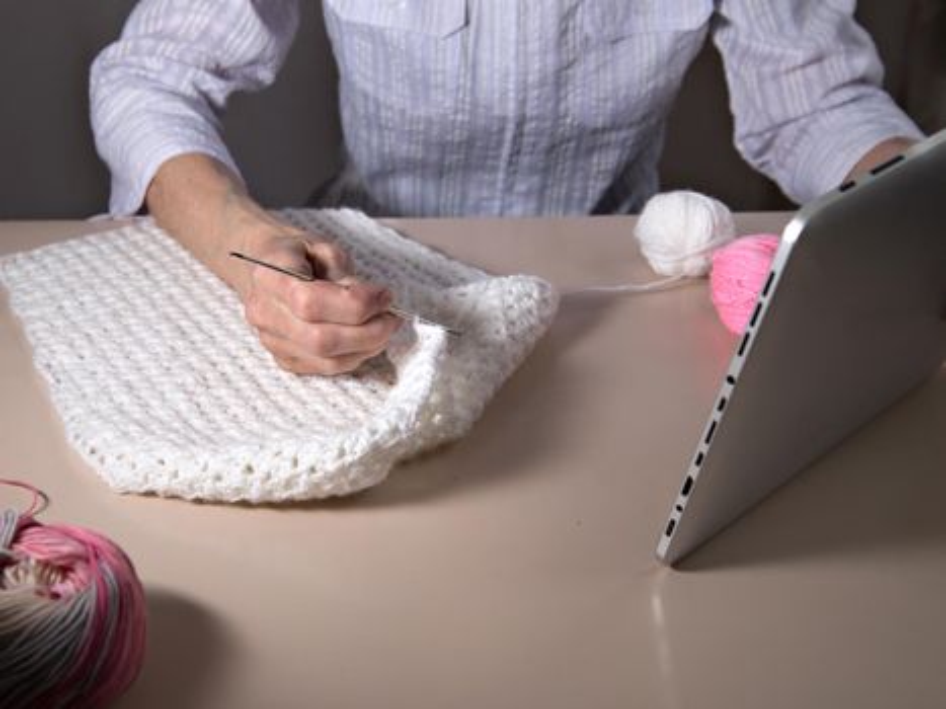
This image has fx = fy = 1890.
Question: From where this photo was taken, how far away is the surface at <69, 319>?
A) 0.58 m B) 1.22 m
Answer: B) 1.22 m

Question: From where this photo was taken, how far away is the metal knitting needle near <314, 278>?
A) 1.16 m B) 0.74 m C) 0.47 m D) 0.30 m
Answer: A) 1.16 m

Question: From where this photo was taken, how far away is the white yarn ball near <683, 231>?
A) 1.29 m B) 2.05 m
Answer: A) 1.29 m

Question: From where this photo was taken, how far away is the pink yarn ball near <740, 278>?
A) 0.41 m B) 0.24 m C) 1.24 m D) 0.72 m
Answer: C) 1.24 m

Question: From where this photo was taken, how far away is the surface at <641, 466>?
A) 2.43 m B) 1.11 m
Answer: B) 1.11 m

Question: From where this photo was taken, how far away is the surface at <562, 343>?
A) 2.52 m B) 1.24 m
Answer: B) 1.24 m

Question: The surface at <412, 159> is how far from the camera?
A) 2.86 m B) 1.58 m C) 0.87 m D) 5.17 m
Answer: B) 1.58 m

